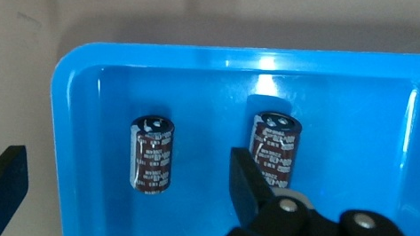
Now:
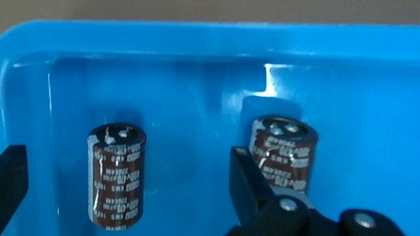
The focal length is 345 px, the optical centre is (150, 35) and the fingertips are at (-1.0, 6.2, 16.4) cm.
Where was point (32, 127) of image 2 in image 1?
[87, 117]
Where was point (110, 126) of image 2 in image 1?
[147, 118]
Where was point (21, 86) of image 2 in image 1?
[81, 88]
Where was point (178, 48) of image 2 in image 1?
[201, 65]
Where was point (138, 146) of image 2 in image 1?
[169, 133]
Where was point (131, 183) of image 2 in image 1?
[164, 160]
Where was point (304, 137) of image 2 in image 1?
[291, 128]
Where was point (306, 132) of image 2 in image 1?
[293, 124]
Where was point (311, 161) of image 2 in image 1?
[296, 145]
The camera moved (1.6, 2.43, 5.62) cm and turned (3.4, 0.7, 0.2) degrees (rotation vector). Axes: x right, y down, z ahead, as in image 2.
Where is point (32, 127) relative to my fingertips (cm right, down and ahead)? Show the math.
Match in image 1: (87, 117)
Lens distortion: small
Corrected for the turn = (87, 117) rotated by (-3.4, -0.7, -0.2) degrees = (82, 139)
Shift in x = 82 − 32 = 50 px
Pixels from centre = 82 − 150 = -68 px
Depth = (focal length × move right − pixels from centre × move ahead) ÷ shift = (345 × 1.6 − (-68) × 5.62) ÷ 50 = (552 − (-382.16)) ÷ 50 = 934.16 ÷ 50 = 18.7 cm
Right of the camera = (x − centre x) × depth ÷ focal length = (32 − 150) × 18.7 ÷ 345 = -6.4 cm
Down from the camera = (y − centre y) × depth ÷ focal length = (127 − 35) × 18.7 ÷ 345 = 5.0 cm
From the fingertips = (right, down, depth) − fingertips = (-6.4, 5.0, 18.7) − (-1.0, 6.2, 16.4) = (-5.4, -1.2, 2.3) cm
Would closing now pinch that exact spot? no
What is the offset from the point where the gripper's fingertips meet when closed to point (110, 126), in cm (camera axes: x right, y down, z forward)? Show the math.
Match in image 1: (147, 118)
Lens distortion: small
Corrected for the turn = (147, 118) rotated by (-3.4, -0.7, -0.2) degrees = (143, 140)
Shift in x = 143 − 110 = 33 px
Pixels from centre = 143 − 150 = -7 px
Depth = (focal length × move right − pixels from centre × move ahead) ÷ shift = (345 × 1.6 − (-7) × 5.62) ÷ 33 = (552 − (-39.34)) ÷ 33 = 591.34 ÷ 33 = 17.9 cm
Right of the camera = (x − centre x) × depth ÷ focal length = (110 − 150) × 17.9 ÷ 345 = -2.1 cm
Down from the camera = (y − centre y) × depth ÷ focal length = (126 − 35) × 17.9 ÷ 345 = 4.7 cm
From the fingertips = (right, down, depth) − fingertips = (-2.1, 4.7, 17.9) − (-1.0, 6.2, 16.4) = (-1.1, -1.5, 1.5) cm
Would closing now pinch that exact spot? no
